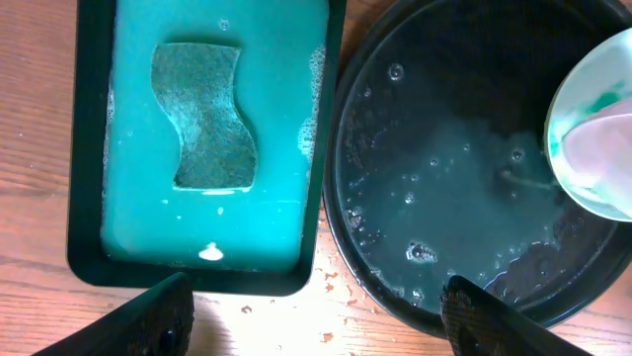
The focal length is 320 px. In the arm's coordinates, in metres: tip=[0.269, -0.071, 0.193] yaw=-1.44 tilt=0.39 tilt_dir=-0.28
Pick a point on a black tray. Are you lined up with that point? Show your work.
Black tray: pixel (445, 198)
Where the gripper would land: (281, 194)
Error right in the picture: about 0.159 m
Error up in the picture: about -0.007 m
Picture right, in the arm's axes = (cos(yaw), sin(yaw)) = (cos(-1.44), sin(-1.44)) = (0.130, -0.991)
Picture up, in the arm's axes = (-sin(yaw), cos(yaw)) = (0.991, 0.130)
Move = error right * picture right + error up * picture up = 0.159 * (0.130, -0.991) + (-0.007) * (0.991, 0.130) = (0.014, -0.158) m
Goal = tip + move = (0.269, -0.071) + (0.014, -0.158) = (0.283, -0.229) m
Length of the move = sqrt(0.014^2 + (-0.158)^2) = 0.159 m
Lined up (within 0.02 m)? 0.159 >= 0.02, so no
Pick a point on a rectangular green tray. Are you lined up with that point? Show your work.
Rectangular green tray: pixel (276, 148)
Where the gripper would land: (281, 194)
Error right in the picture: about -0.005 m
Error up in the picture: about 0.040 m
Picture right, in the arm's axes = (cos(yaw), sin(yaw)) = (cos(-1.44), sin(-1.44)) = (0.130, -0.991)
Picture up, in the arm's axes = (-sin(yaw), cos(yaw)) = (0.991, 0.130)
Move = error right * picture right + error up * picture up = -0.005 * (0.130, -0.991) + 0.040 * (0.991, 0.130) = (0.039, 0.010) m
Goal = tip + move = (0.269, -0.071) + (0.039, 0.010) = (0.308, -0.061) m
Length of the move = sqrt(0.039^2 + 0.010^2) = 0.040 m
Lined up (within 0.02 m)? 0.040 >= 0.02, so no
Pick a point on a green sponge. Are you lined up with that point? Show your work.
Green sponge: pixel (205, 117)
Where the gripper would land: (281, 194)
Error right in the picture: about -0.062 m
Error up in the picture: about 0.066 m
Picture right, in the arm's axes = (cos(yaw), sin(yaw)) = (cos(-1.44), sin(-1.44)) = (0.130, -0.991)
Picture up, in the arm's axes = (-sin(yaw), cos(yaw)) = (0.991, 0.130)
Move = error right * picture right + error up * picture up = -0.062 * (0.130, -0.991) + 0.066 * (0.991, 0.130) = (0.057, 0.070) m
Goal = tip + move = (0.269, -0.071) + (0.057, 0.070) = (0.326, -0.001) m
Length of the move = sqrt(0.057^2 + 0.070^2) = 0.090 m
Lined up (within 0.02 m)? 0.090 >= 0.02, so no
